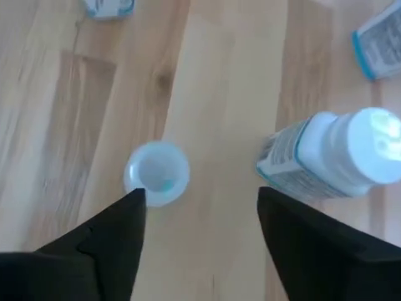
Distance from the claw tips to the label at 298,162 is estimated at 8.0 cm.
